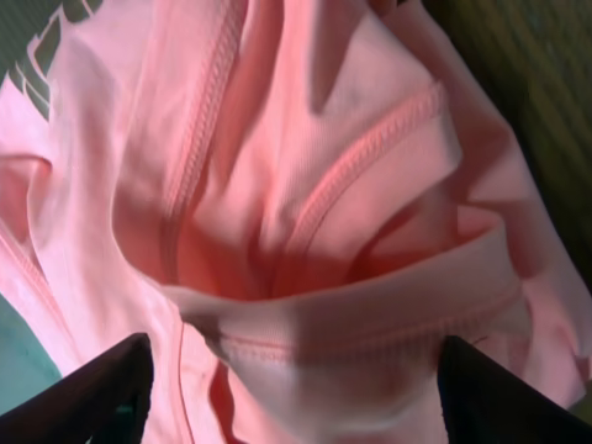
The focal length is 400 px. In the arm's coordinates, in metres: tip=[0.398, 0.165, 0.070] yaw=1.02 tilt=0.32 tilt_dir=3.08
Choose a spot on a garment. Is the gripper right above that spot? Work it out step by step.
Garment: pixel (238, 186)
Spot straight below the gripper: (298, 357)
Offset right in the picture ~ -0.026 m
Offset up in the picture ~ 0.039 m
Picture right, in the arm's axes = (cos(yaw), sin(yaw)) = (cos(1.02), sin(1.02)) = (0.523, 0.852)
Picture up, in the arm's axes = (-sin(yaw), cos(yaw)) = (-0.852, 0.523)
Move = offset right * picture right + offset up * picture up = -0.026 * (0.523, 0.852) + 0.039 * (-0.852, 0.523) = (-0.047, -0.002) m
New position = tip + move = (0.398, 0.165) + (-0.047, -0.002) = (0.351, 0.163) m
Length of the move = sqrt((-0.047)**2 + (-0.002)**2) = 0.047 m
Lined up (within 0.02 m)? 0.047 >= 0.02, so no
